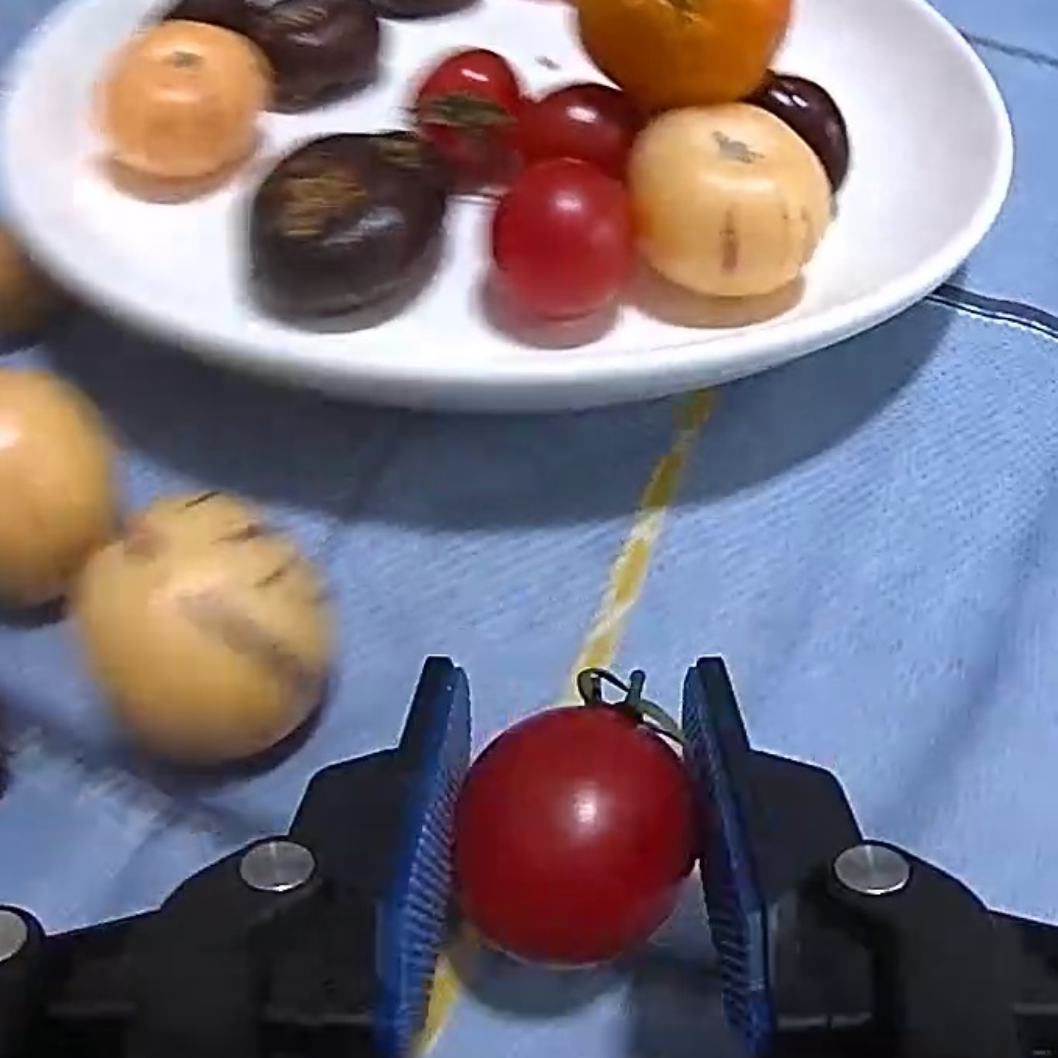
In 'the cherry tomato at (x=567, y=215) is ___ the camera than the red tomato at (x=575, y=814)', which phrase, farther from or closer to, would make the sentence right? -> farther from
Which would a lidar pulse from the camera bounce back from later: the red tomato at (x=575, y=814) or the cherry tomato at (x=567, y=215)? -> the cherry tomato
